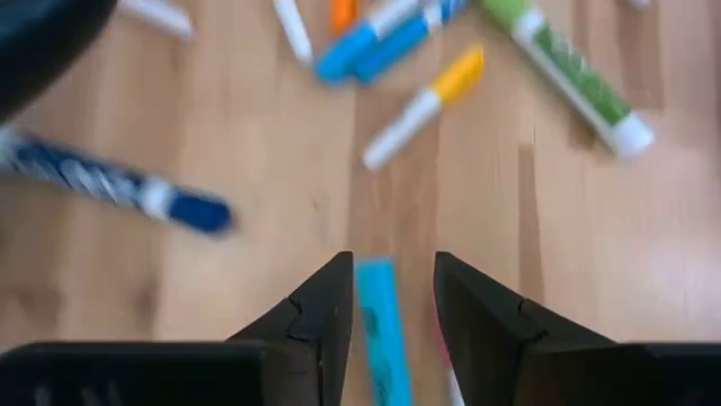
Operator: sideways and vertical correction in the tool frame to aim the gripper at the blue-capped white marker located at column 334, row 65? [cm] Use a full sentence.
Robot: Move the gripper 2.6 centimeters to the left and 5.9 centimeters up.
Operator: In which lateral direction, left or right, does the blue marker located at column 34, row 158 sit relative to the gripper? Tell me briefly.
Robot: I'm going with left.
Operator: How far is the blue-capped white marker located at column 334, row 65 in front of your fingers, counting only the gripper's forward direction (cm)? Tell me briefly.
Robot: Something like 10.6 centimeters.
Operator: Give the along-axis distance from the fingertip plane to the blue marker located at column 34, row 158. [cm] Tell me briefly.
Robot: Roughly 6.5 centimeters ahead of the tips.
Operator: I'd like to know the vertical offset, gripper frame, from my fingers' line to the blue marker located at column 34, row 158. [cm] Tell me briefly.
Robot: Offset is 2.0 centimeters up.
